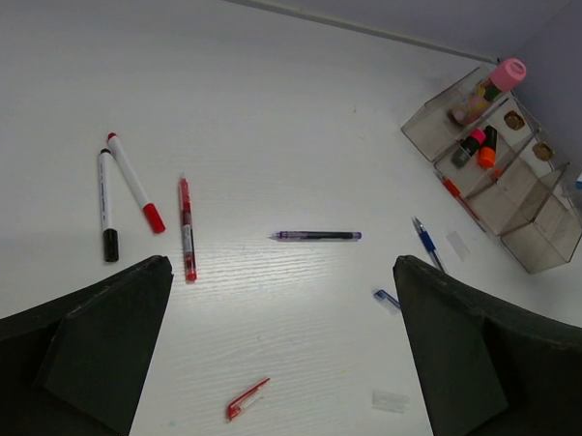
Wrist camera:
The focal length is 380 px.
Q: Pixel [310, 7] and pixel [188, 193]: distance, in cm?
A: 46.8 centimetres
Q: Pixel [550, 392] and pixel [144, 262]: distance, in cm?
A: 12.0 centimetres
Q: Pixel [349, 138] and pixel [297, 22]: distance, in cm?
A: 23.6 centimetres
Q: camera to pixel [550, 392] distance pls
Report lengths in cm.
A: 5.9 centimetres or so.
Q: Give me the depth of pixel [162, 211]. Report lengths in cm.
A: Looks like 39.7 centimetres.
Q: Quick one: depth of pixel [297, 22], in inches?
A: Estimated at 24.9 inches.
